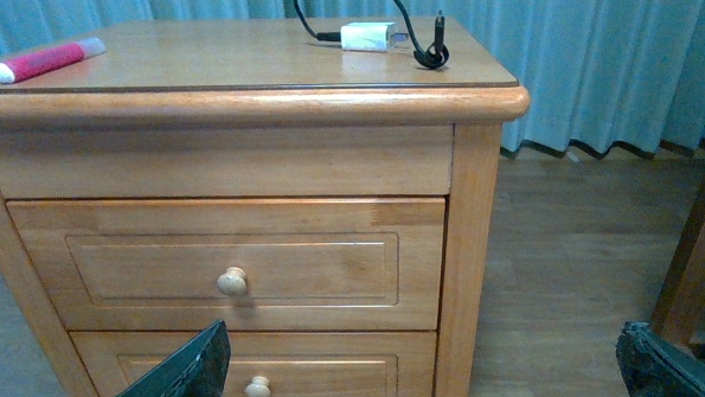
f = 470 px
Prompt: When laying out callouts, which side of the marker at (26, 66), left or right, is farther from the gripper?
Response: left

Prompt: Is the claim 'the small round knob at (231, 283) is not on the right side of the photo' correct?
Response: yes

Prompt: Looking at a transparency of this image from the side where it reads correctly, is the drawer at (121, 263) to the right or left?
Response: left

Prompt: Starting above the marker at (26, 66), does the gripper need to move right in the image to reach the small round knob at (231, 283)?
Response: yes

